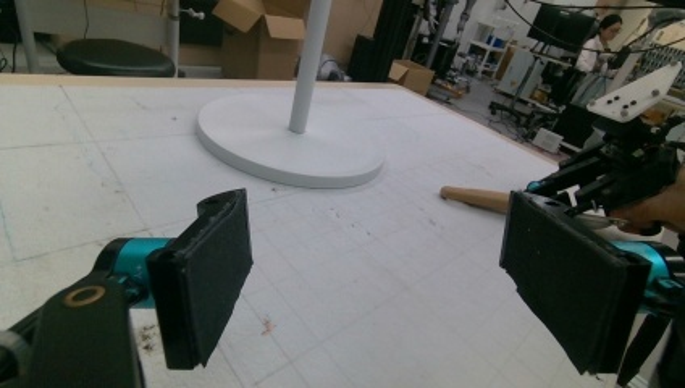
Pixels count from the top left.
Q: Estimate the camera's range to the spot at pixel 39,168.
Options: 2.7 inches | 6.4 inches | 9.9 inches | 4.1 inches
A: 9.9 inches
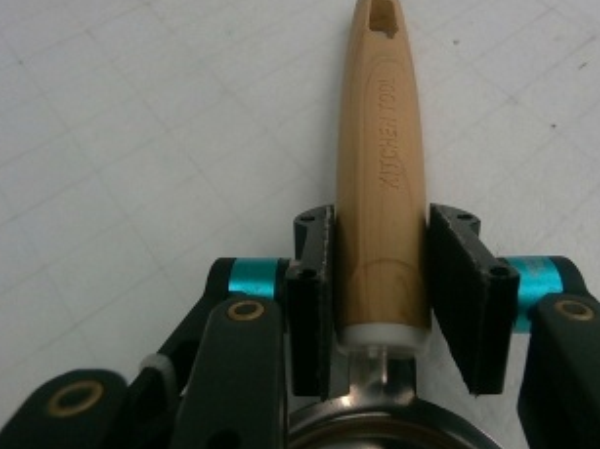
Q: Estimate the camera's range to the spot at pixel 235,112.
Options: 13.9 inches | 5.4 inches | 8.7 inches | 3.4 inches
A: 5.4 inches
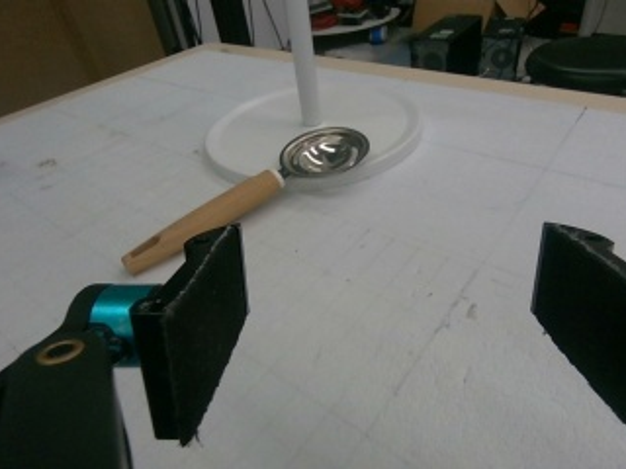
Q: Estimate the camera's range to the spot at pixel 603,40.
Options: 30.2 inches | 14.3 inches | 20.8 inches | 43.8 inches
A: 43.8 inches
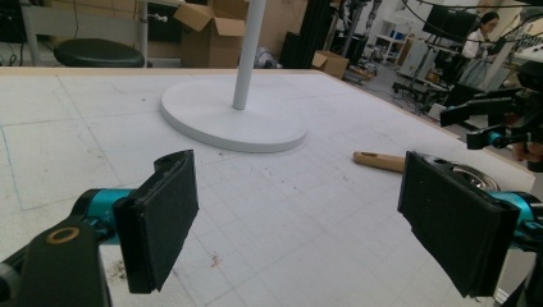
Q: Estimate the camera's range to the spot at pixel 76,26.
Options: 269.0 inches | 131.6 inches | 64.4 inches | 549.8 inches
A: 64.4 inches
